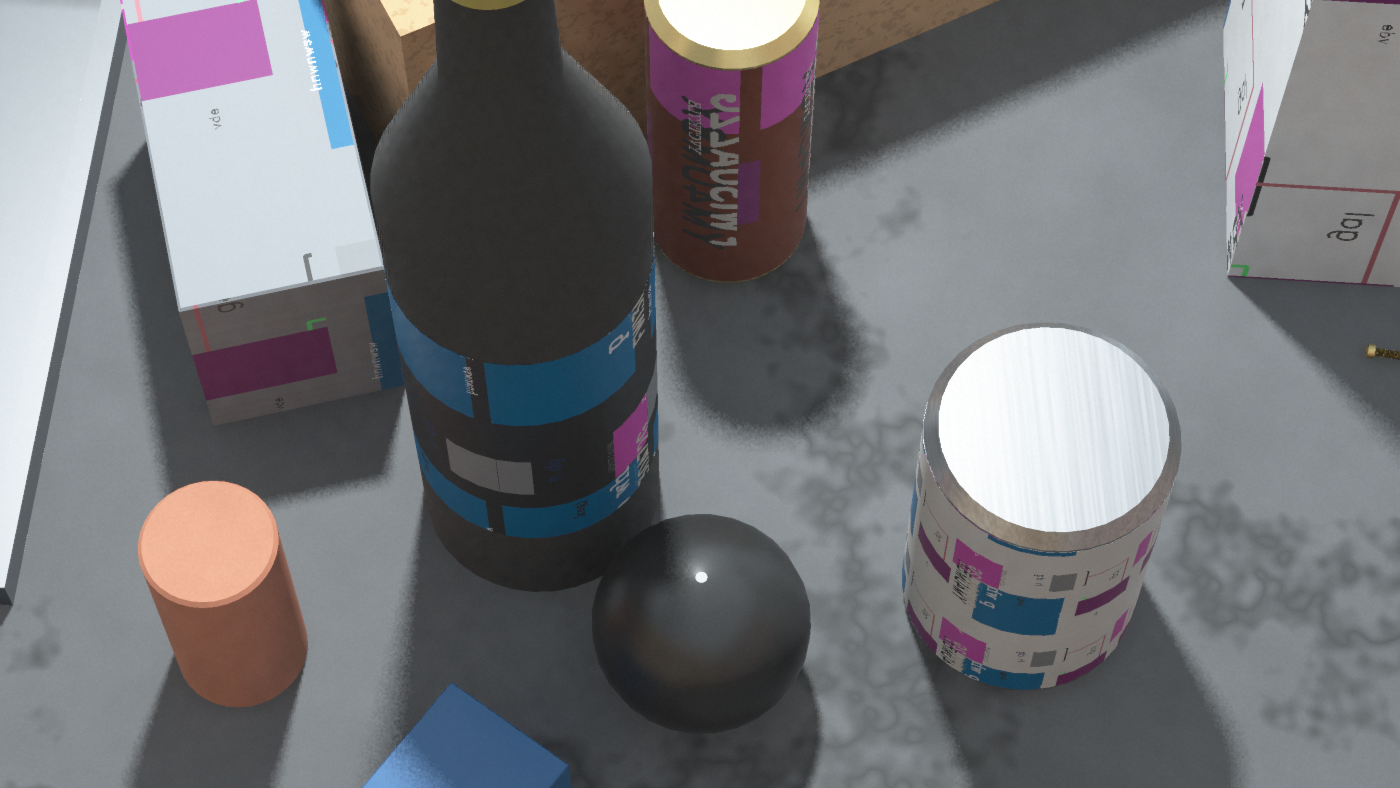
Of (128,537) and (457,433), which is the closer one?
(457,433)

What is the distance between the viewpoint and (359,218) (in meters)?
0.929

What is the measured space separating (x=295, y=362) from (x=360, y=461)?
0.135 ft

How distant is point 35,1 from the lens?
105.7cm

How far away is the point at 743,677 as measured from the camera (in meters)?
0.884

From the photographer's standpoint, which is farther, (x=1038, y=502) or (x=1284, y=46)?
(x=1284, y=46)

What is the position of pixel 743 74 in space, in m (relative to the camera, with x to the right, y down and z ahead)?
(0.013, -0.095, 0.894)

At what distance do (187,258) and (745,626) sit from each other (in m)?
0.207

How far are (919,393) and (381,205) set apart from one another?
0.251 meters

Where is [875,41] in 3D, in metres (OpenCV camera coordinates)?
(0.061, -0.123, 1.045)

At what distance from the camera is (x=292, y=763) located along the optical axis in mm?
926

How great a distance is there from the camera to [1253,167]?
96.4 cm

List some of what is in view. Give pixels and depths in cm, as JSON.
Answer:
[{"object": "cylinder", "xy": [224, 592], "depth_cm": 86.8}, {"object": "ball", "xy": [701, 623], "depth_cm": 87.9}]

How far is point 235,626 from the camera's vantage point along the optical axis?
882 mm

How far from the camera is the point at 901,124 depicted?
1.037m

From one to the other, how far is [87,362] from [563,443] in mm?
208

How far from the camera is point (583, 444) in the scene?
87.1cm

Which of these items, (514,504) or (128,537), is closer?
(514,504)
